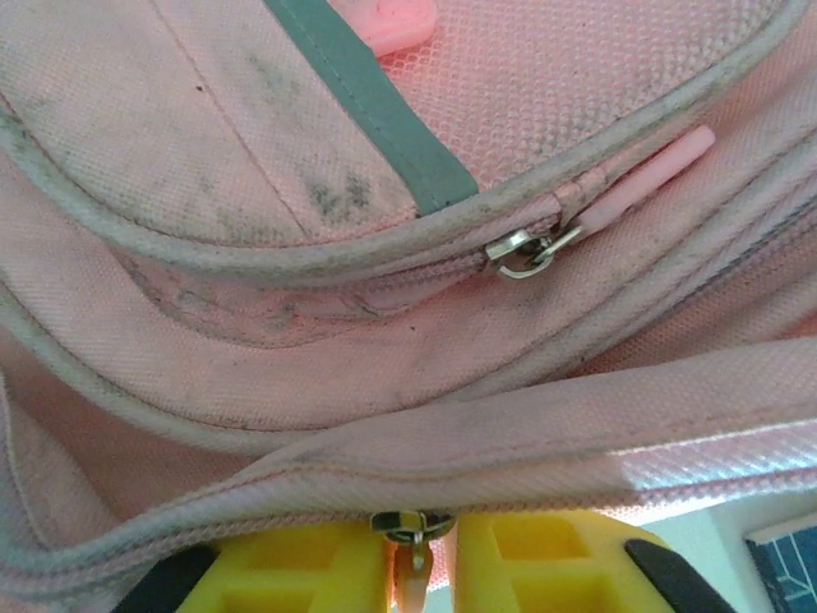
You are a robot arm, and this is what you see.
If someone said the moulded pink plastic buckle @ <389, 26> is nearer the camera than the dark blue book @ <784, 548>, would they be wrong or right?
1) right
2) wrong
1) right
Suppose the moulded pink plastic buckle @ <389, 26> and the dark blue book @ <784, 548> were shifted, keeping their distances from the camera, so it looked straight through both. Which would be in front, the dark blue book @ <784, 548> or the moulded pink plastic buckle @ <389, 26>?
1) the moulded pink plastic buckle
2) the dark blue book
1) the moulded pink plastic buckle
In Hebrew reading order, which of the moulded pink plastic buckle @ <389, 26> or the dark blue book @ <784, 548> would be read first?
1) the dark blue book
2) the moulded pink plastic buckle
1) the dark blue book
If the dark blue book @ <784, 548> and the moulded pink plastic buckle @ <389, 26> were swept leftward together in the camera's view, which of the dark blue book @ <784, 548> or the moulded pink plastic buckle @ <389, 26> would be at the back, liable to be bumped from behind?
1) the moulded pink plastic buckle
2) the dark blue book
2) the dark blue book
